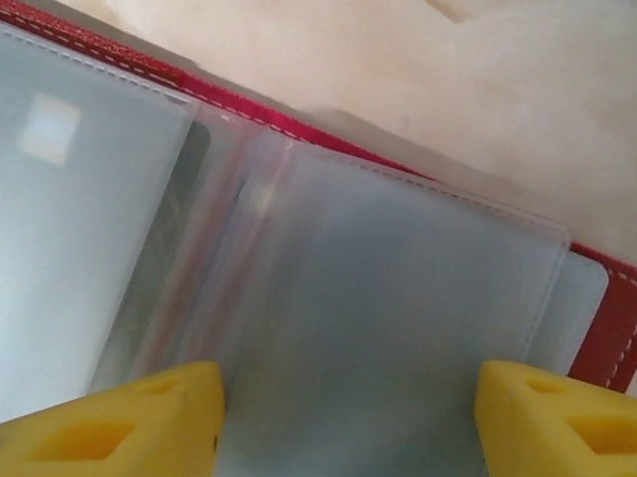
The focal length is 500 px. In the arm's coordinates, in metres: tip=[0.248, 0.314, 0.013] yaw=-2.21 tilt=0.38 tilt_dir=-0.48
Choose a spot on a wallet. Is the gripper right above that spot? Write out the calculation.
Wallet: at (147, 218)
Where the gripper would land: (351, 386)
Error right in the picture ≈ -0.038 m
Error up in the picture ≈ 0.031 m
Picture right, in the arm's axes = (cos(yaw), sin(yaw)) = (cos(-2.21), sin(-2.21)) = (-0.597, -0.803)
Picture up, in the arm's axes = (-sin(yaw), cos(yaw)) = (0.803, -0.597)
Move = error right · picture right + error up · picture up = -0.038 · (-0.597, -0.803) + 0.031 · (0.803, -0.597) = (0.048, 0.012) m
New position = tip + move = (0.248, 0.314) + (0.048, 0.012) = (0.296, 0.326) m
Distance to move = √(0.048² + 0.012²) = 0.049 m
Lined up (within 0.02 m)? 0.049 ≥ 0.02, so no
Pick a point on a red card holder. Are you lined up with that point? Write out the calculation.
Red card holder: at (630, 313)
Where the gripper would land: (351, 386)
Error right in the picture ≈ 0.053 m
Error up in the picture ≈ 0.013 m
Picture right, in the arm's axes = (cos(yaw), sin(yaw)) = (cos(-2.21), sin(-2.21)) = (-0.597, -0.803)
Picture up, in the arm's axes = (-sin(yaw), cos(yaw)) = (0.803, -0.597)
Move = error right · picture right + error up · picture up = 0.053 · (-0.597, -0.803) + 0.013 · (0.803, -0.597) = (-0.021, -0.050) m
New position = tip + move = (0.248, 0.314) + (-0.021, -0.050) = (0.227, 0.264) m
Distance to move = √((-0.021)² + (-0.050)²) = 0.054 m
Lined up (within 0.02 m)? 0.054 ≥ 0.02, so no
